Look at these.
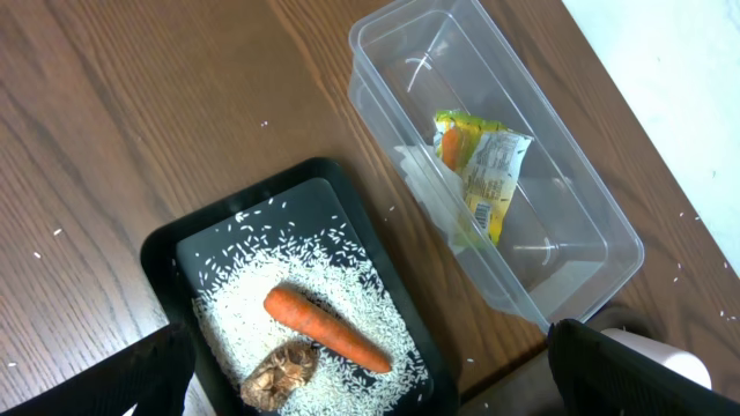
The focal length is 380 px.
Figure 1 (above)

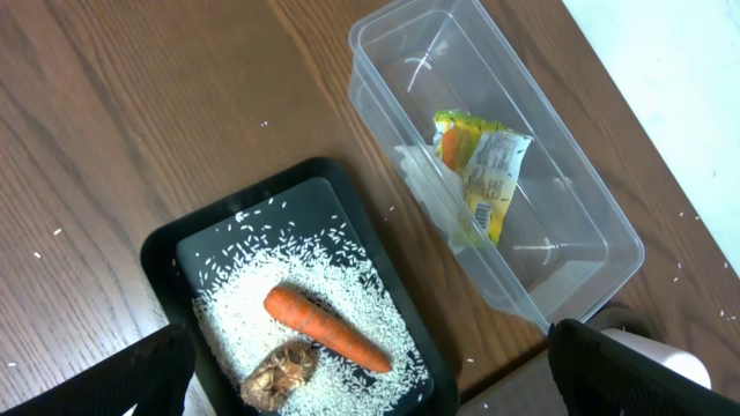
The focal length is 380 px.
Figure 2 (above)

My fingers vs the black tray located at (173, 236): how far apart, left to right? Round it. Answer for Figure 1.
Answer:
7 inches left
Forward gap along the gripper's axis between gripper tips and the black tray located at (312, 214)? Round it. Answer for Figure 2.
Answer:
10 inches
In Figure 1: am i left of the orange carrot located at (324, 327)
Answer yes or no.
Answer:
no
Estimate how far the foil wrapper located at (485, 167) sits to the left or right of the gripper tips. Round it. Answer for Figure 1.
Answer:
5 inches right
